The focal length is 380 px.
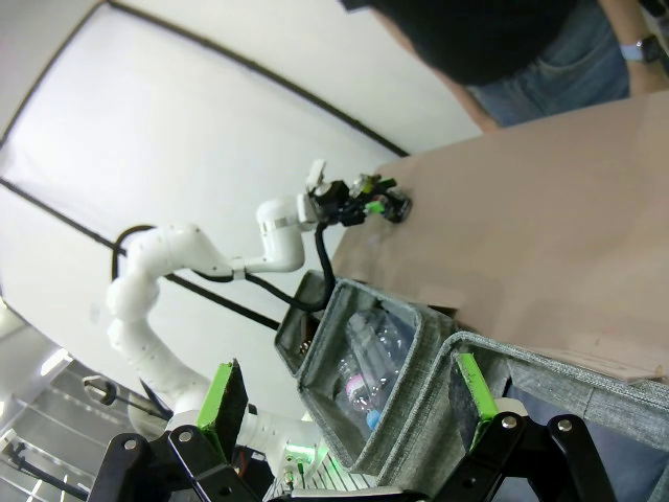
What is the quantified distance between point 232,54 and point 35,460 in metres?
3.588

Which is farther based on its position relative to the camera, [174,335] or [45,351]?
[45,351]

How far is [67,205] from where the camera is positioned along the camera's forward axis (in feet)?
4.254

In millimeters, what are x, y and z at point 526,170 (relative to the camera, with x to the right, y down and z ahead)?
(282, -129, 502)

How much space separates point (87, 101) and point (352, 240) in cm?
133.2

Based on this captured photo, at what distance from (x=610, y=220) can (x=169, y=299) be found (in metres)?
1.528

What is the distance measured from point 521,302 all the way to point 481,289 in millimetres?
82

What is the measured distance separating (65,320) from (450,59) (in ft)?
6.163

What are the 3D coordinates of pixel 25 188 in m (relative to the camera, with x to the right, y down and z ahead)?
(-1.296, -0.292, 1.194)

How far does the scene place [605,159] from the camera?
36.3cm

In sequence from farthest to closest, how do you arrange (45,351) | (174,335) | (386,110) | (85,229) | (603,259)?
1. (45,351)
2. (386,110)
3. (174,335)
4. (85,229)
5. (603,259)

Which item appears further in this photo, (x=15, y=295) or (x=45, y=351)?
(x=45, y=351)

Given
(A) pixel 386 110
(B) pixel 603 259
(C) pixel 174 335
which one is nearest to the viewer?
(B) pixel 603 259

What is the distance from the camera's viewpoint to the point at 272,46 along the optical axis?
1.576 meters

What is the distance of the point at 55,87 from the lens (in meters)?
1.237

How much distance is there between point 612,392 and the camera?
24.4 centimetres

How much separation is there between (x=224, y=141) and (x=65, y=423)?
3321mm

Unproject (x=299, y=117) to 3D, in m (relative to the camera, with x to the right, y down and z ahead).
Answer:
(-0.171, -0.677, 1.738)

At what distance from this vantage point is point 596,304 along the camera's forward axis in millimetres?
313

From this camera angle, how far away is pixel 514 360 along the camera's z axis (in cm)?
35.2

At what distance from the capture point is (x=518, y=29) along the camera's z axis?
45.1 centimetres

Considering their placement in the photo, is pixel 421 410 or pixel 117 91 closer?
pixel 421 410

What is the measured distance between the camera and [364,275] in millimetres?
870
